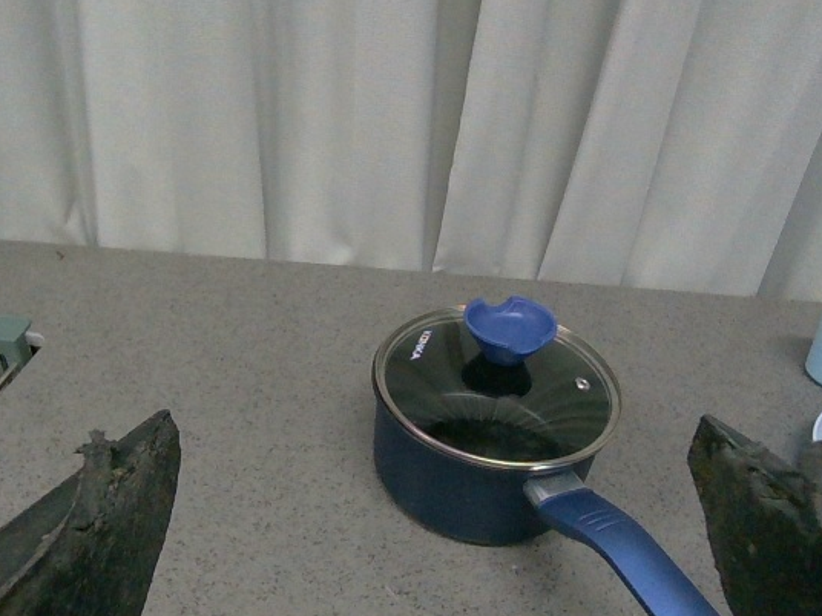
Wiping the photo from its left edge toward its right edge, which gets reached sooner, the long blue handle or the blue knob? the blue knob
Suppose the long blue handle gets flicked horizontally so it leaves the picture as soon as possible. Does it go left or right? right
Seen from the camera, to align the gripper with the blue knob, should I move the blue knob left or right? left
